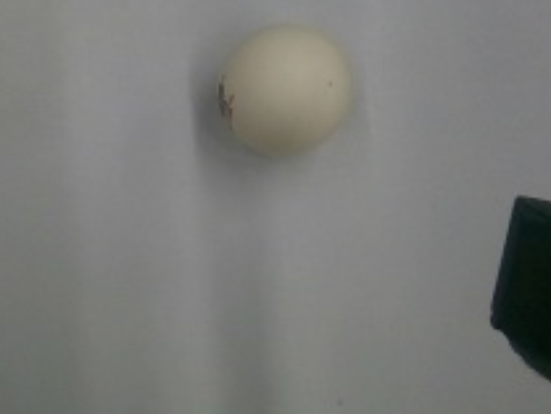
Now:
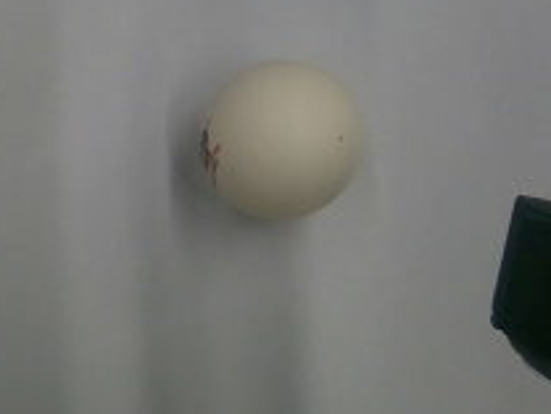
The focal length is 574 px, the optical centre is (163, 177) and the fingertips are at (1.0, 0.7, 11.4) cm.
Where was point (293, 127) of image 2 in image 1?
[292, 77]
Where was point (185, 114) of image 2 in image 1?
[202, 75]
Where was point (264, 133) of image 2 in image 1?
[268, 84]
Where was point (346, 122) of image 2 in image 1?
[338, 73]
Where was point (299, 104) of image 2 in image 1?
[297, 59]
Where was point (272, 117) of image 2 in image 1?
[275, 70]
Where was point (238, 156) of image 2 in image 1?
[247, 104]
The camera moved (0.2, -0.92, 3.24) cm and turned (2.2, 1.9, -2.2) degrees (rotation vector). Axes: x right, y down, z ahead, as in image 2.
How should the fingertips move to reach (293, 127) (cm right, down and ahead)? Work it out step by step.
In image 1: (292, 77)
Lens distortion: small
Without the rotation = (292, 77) rotated by (-2.2, -1.9, 2.2) degrees = (275, 105)
Disparity in y = 105 − 127 = -22 px
Pixels from centre = 105 − 177 = -72 px
Depth = (focal length × move down − pixels from centre × move ahead) / disparity = (574 × (-0.92) − (-72) × 3.24) / (-22) = (-528.08 − (-233.28)) / (-22) = -294.8 / (-22) = 13.4 cm
Right of the camera = (x − centre x) × depth / focal length = (293 − 163) × 13.4 / 574 = 3.0 cm
Down from the camera = (y − centre y) × depth / focal length = (127 − 177) × 13.4 / 574 = -1.2 cm
From the fingertips = (right, down, depth) − fingertips = (3.0, -1.2, 13.4) − (1.0, 0.7, 11.4) = (2.0, -1.9, 2.0) cm
Is that point where the fingertips would close? no
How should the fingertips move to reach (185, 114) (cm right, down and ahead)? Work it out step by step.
In image 1: (202, 75)
Lens distortion: small
Without the rotation = (202, 75) rotated by (-2.2, -1.9, 2.2) degrees = (186, 99)
Disparity in y = 99 − 114 = -15 px
Pixels from centre = 99 − 177 = -78 px
Depth = (focal length × move down − pixels from centre × move ahead) / disparity = (574 × (-0.92) − (-78) × 3.24) / (-15) = (-528.08 − (-252.72)) / (-15) = -275.36 / (-15) = 18.4 cm
Right of the camera = (x − centre x) × depth / focal length = (185 − 163) × 18.4 / 574 = 0.7 cm
Down from the camera = (y − centre y) × depth / focal length = (114 − 177) × 18.4 / 574 = -2.0 cm
From the fingertips = (right, down, depth) − fingertips = (0.7, -2.0, 18.4) − (1.0, 0.7, 11.4) = (-0.3, -2.7, 7.0) cm
Is that point where the fingertips would close? no
